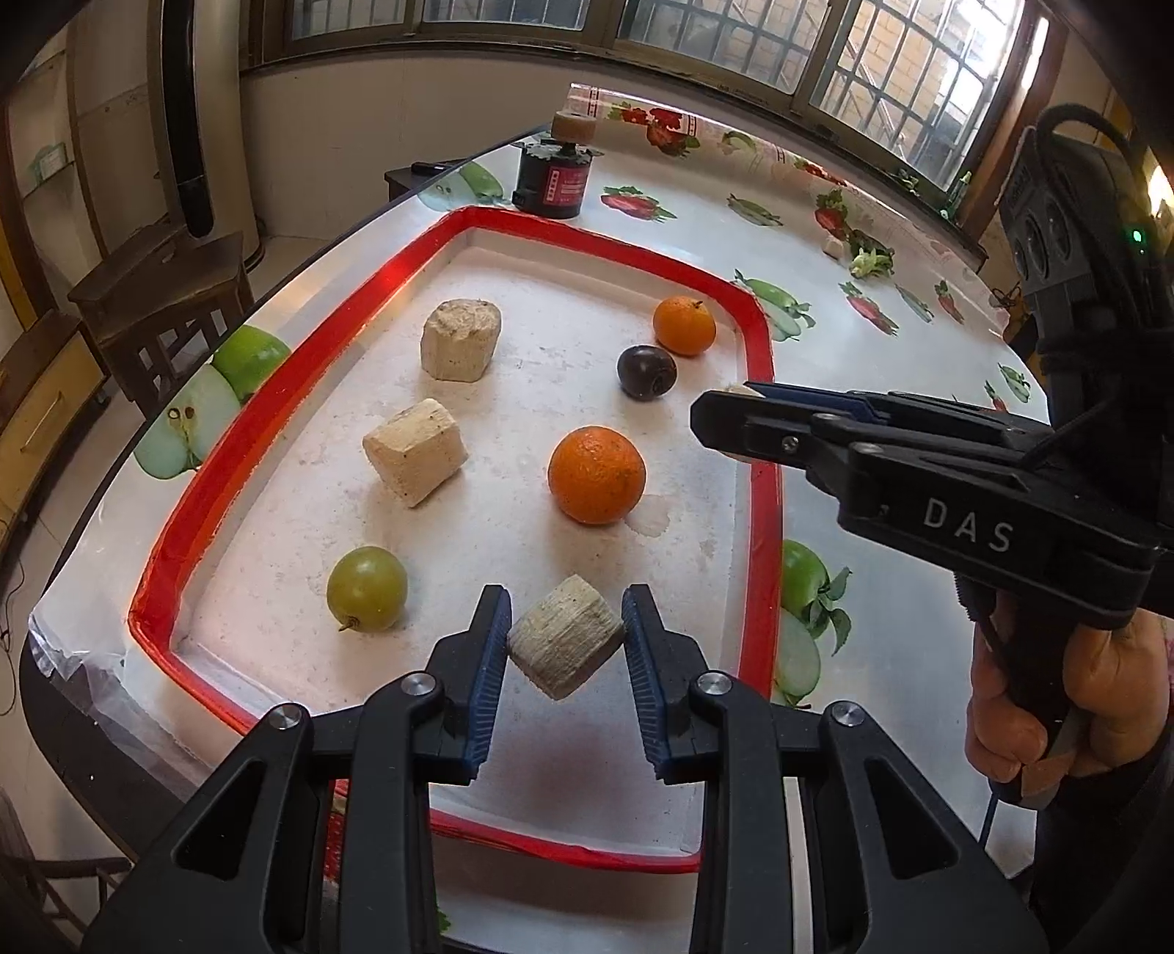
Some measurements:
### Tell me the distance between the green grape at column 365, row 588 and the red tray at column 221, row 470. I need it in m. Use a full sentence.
As the crow flies, the green grape at column 365, row 588 to the red tray at column 221, row 470 is 0.076 m.

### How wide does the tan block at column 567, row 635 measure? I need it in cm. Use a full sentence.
Width-wise, the tan block at column 567, row 635 comes in at 2.8 cm.

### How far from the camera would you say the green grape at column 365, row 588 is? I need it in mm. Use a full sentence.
Relative to the camera, the green grape at column 365, row 588 sits at a depth of 123 mm.

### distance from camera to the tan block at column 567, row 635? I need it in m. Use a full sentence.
The tan block at column 567, row 635 sits 0.106 m from the camera.

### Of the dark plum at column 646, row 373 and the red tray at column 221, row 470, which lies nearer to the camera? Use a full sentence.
Between the dark plum at column 646, row 373 and the red tray at column 221, row 470, the one that comes first in depth is the red tray.

